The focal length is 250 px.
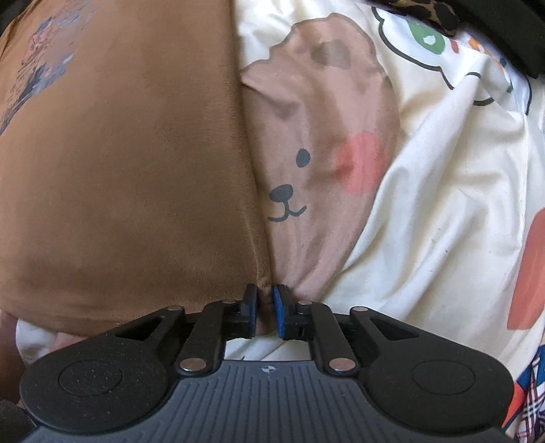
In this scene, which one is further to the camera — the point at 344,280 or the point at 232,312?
the point at 344,280

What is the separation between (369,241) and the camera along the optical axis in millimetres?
139

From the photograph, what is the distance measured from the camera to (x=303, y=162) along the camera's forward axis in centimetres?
14.6

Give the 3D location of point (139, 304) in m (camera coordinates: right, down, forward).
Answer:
(-0.083, 0.046, 0.137)

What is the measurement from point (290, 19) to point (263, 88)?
6.7 centimetres

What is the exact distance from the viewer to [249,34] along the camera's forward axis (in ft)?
0.466

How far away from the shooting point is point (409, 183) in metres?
0.129

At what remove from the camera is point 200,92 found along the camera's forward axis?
13.2 cm

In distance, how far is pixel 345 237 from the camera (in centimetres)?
14.2

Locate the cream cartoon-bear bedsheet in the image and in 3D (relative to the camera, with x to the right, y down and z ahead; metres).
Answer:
[426, 204], at (0.093, -0.016, 0.133)

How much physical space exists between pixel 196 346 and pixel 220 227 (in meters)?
0.079

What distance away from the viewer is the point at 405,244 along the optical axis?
134 millimetres

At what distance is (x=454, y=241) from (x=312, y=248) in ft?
0.302

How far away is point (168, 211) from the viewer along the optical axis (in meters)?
0.134

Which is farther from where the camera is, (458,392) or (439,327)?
(439,327)

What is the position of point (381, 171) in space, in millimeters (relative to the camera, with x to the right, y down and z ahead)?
(64, -35, 137)

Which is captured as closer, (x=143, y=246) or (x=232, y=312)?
(x=232, y=312)

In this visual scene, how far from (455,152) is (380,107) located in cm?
6.2
